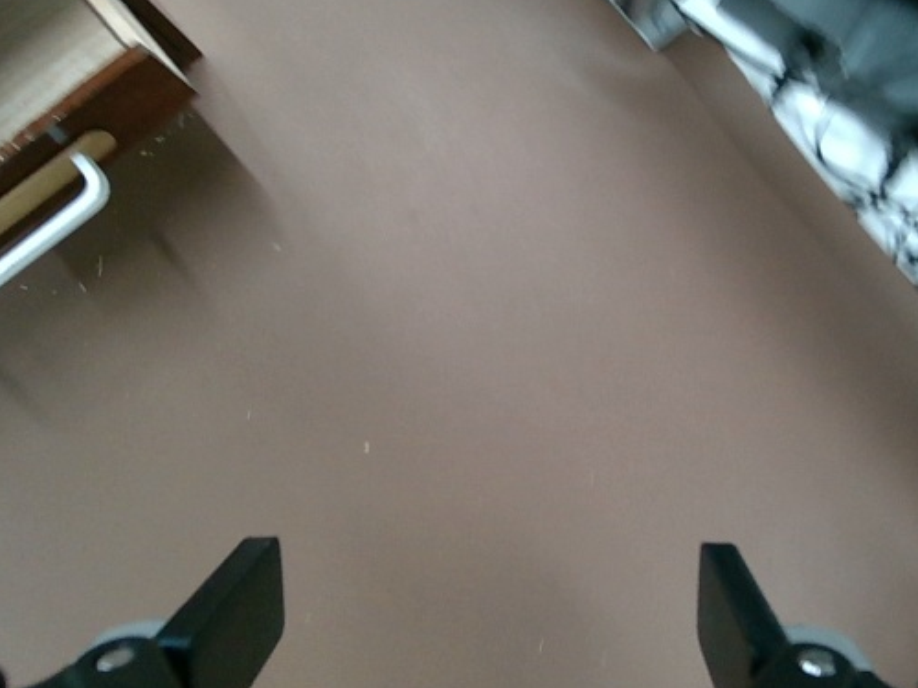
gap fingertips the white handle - 423 mm
